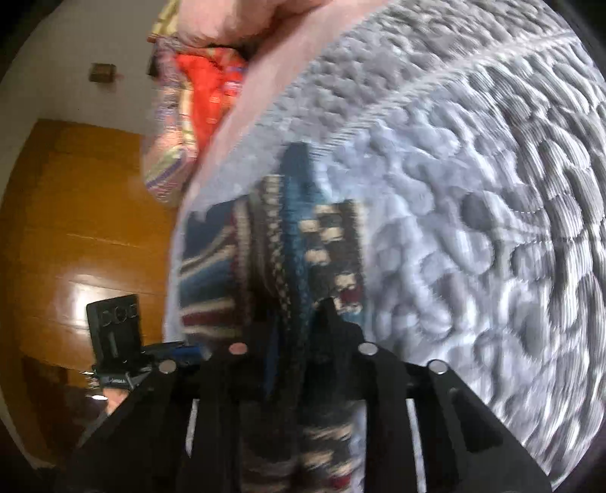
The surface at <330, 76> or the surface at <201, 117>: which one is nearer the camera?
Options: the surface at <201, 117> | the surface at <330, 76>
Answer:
the surface at <330, 76>
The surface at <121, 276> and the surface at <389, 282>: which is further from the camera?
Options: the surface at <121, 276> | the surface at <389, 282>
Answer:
the surface at <121, 276>
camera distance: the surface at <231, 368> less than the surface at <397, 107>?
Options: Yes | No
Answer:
Yes
